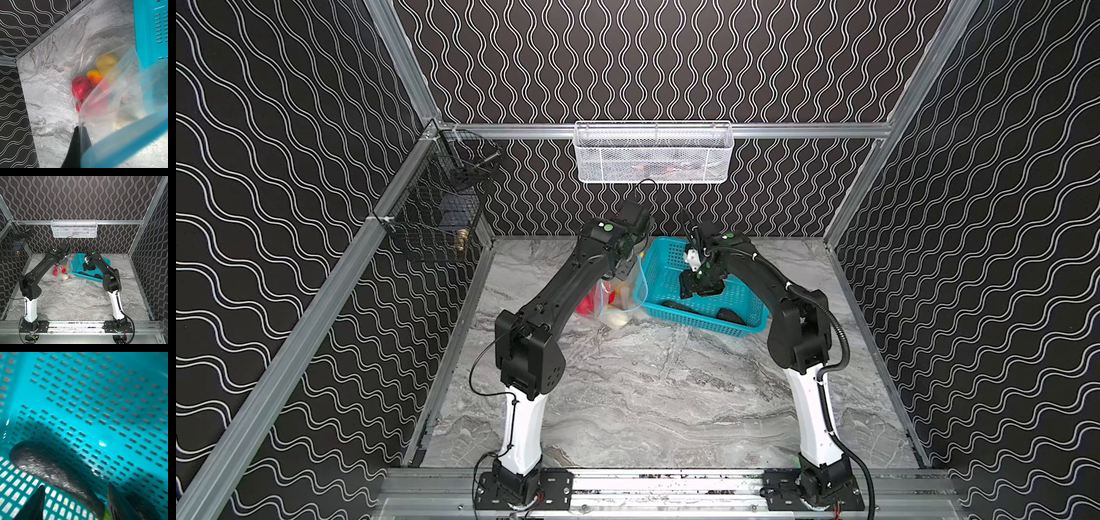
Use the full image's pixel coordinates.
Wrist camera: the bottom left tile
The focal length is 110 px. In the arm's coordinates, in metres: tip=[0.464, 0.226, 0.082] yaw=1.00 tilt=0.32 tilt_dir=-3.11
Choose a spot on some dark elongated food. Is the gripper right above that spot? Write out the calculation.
Dark elongated food: pixel (51, 467)
Spot straight below the gripper: (83, 456)
Gap right in the image ≈ -0.040 m
Gap up in the image ≈ -0.007 m
Image right, in the arm's axes = (cos(yaw), sin(yaw)) = (cos(1.00), sin(1.00)) = (0.540, 0.841)
Image up, in the arm's axes = (-sin(yaw), cos(yaw)) = (-0.841, 0.540)
Move = gap right × image right + gap up × image up = -0.040 × (0.540, 0.841) + (-0.007) × (-0.841, 0.540) = (-0.016, -0.037) m
Goal = tip + move = (0.464, 0.226) + (-0.016, -0.037) = (0.448, 0.189) m
Distance to move = √((-0.016)² + (-0.037)²) = 0.040 m
Lined up (within 0.02 m)? 0.040 ≥ 0.02, so no
